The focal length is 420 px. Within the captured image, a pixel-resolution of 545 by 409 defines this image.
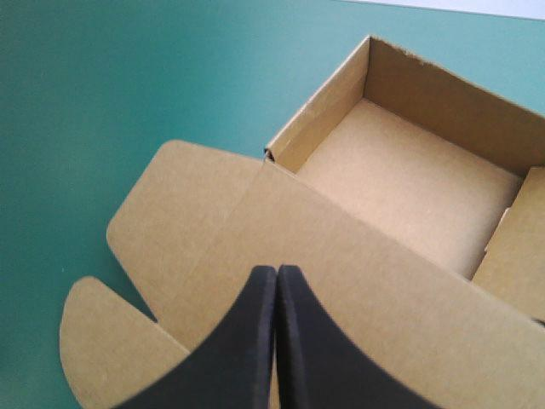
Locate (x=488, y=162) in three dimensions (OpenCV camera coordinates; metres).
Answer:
(0.238, -0.025, 0.465)

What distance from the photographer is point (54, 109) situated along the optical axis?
0.53m

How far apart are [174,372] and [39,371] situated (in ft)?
1.33

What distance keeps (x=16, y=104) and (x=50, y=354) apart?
0.31 metres

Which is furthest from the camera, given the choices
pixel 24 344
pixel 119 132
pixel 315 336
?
pixel 119 132

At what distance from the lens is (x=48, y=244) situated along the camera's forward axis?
449mm

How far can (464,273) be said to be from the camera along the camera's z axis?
1.356 feet

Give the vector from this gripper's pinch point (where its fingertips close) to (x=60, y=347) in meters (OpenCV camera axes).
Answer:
(-0.203, 0.122, 0.282)

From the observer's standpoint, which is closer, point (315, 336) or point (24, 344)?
point (315, 336)

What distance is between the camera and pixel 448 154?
47.1 cm

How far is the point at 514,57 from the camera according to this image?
1.755 feet

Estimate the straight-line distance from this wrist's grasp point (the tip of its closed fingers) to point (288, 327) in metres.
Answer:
0.04

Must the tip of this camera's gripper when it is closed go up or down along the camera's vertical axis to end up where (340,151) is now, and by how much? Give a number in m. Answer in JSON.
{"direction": "up", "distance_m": 0.070}

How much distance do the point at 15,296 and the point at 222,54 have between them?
1.206ft

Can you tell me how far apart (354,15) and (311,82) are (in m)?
0.13

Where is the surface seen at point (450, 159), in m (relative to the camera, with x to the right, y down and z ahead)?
(0.197, -0.028, 0.468)

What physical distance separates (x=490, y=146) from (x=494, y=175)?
3.3cm

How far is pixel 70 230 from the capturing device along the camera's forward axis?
1.494 feet

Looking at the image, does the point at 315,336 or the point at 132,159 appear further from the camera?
the point at 132,159

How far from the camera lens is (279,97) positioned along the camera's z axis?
523 millimetres

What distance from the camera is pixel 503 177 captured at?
0.46 meters

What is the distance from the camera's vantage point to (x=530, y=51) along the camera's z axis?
538mm

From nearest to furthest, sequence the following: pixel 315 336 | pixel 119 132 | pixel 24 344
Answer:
pixel 315 336, pixel 24 344, pixel 119 132

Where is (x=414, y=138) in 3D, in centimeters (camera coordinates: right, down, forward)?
(16.2, -5.3, 48.1)

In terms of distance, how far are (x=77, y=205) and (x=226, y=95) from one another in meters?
0.22

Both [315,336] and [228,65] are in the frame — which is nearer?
[315,336]

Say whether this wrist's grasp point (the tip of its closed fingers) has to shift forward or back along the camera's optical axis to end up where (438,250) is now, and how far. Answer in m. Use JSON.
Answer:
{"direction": "forward", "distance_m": 0.302}
